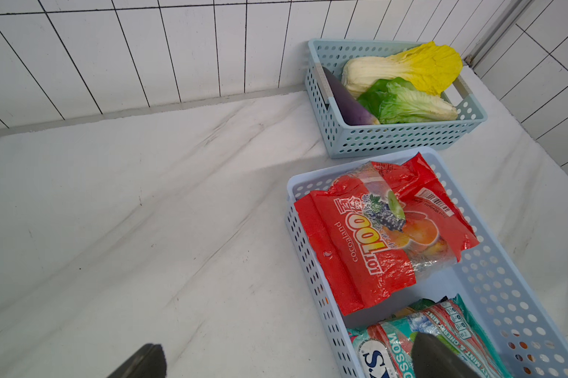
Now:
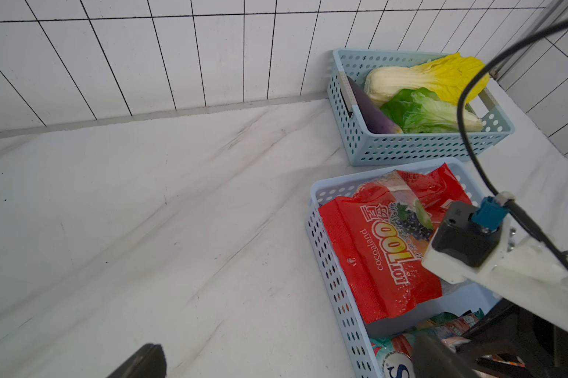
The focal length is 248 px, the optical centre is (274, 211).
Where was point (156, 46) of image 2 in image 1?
[123, 40]
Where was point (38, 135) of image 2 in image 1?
[1, 138]
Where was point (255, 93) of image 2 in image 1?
[231, 86]
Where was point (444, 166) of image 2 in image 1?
[418, 155]
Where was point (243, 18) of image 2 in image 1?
[214, 9]
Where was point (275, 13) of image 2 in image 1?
[247, 3]
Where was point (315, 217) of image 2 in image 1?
[293, 212]
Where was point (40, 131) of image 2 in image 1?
[2, 134]
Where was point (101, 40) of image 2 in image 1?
[61, 35]
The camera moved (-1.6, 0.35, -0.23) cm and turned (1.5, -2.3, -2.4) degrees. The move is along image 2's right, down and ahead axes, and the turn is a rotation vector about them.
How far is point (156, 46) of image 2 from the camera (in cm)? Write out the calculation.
Match in image 1: (123, 40)
Lens distortion: small, but non-square pixels can throw off triangulation
Estimated depth ≈ 37.1 cm
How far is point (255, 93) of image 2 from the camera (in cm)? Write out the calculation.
Match in image 1: (231, 86)
Lens distortion: small, but non-square pixels can throw off triangulation
Estimated depth ≈ 48.1 cm
